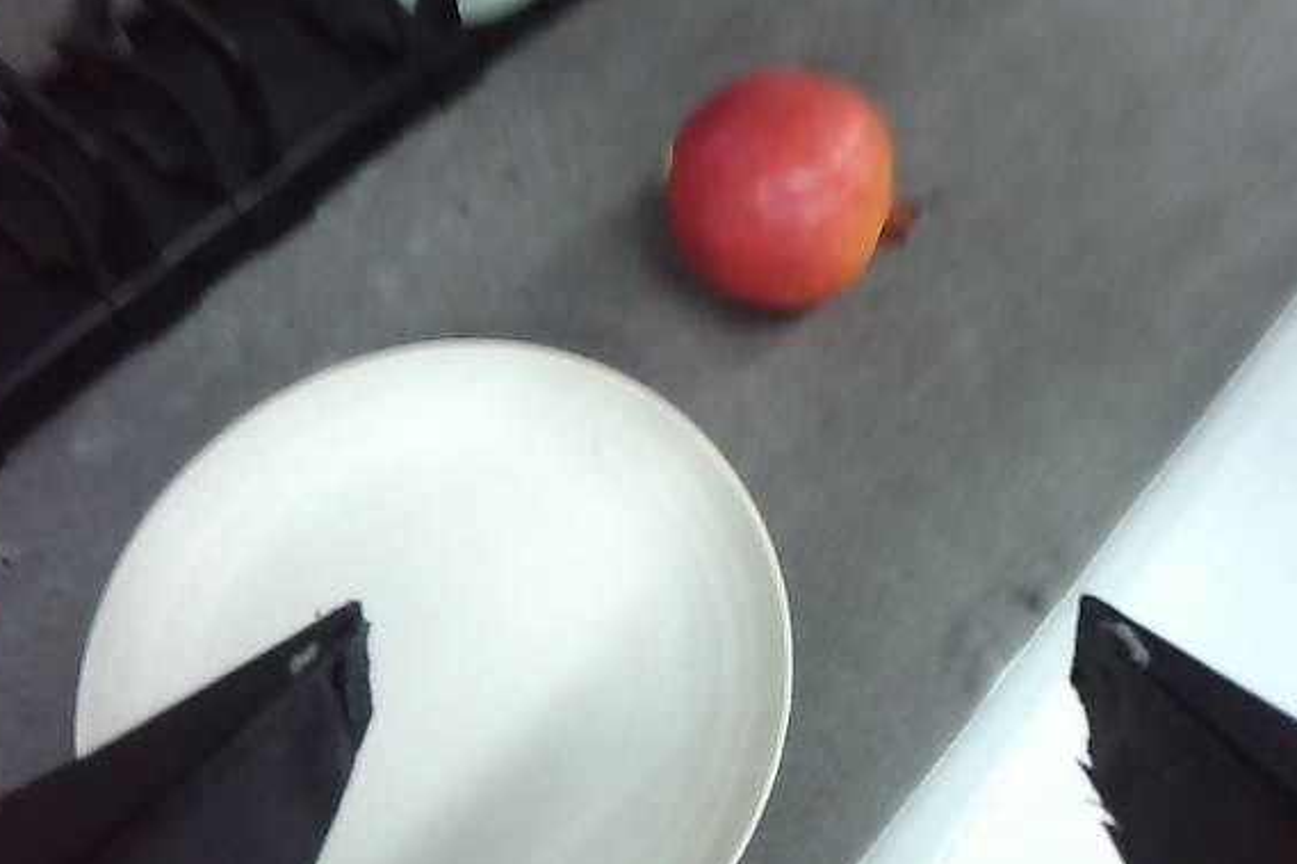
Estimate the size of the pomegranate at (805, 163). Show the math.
Actual size ≈ 8.3 cm
Edge pixels: (693, 271), (869, 103)
Apparent size = sqrt((869 - 693)^2 + (271 - 103)^2) = 243 px
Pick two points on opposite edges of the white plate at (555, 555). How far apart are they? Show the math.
Actual size ≈ 20.5 cm
Edge pixels: (92, 634), (789, 634)
Apparent size = 789 - 92 = 697 px
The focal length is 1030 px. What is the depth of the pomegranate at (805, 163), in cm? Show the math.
Depth = focal length * actual size / apparent size = 1030 * 8.3 / 243 = 35.2 cm
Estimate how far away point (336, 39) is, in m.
0.42
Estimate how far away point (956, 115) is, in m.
0.44
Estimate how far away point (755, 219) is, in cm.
34.3
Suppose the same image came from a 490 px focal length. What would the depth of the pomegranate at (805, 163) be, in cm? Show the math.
Depth = focal length * actual size / apparent size = 490 * 8.3 / 243 = 16.7 cm
